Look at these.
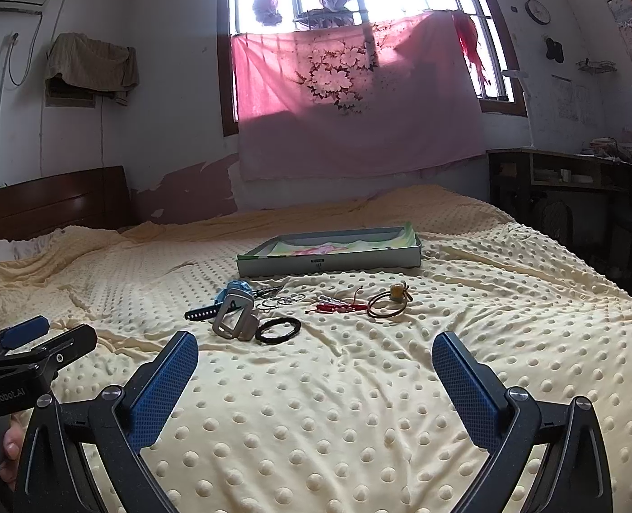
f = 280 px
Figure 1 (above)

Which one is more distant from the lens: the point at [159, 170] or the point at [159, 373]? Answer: the point at [159, 170]
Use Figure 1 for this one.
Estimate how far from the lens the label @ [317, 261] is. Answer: approx. 48.8 cm
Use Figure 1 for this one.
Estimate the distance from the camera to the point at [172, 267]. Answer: approx. 66.1 cm
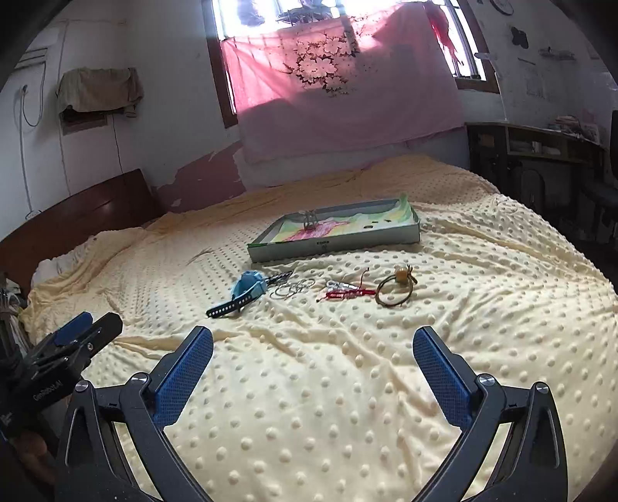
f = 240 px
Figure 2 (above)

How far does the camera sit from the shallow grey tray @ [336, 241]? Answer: approx. 43.2 cm
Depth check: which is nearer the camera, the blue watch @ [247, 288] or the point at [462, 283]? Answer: the point at [462, 283]
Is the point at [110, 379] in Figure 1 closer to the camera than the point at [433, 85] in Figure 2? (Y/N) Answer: Y
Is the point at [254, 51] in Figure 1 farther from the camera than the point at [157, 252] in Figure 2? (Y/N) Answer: Y
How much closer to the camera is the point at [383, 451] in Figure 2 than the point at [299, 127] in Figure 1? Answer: 123.6 cm
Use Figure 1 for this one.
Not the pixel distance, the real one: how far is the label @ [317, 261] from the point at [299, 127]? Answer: approx. 112.3 cm
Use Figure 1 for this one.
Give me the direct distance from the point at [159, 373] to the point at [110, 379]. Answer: approx. 24.7 cm
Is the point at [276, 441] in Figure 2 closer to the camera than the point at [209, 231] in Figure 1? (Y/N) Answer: Y
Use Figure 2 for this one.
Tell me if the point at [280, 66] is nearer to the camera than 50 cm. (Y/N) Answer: N
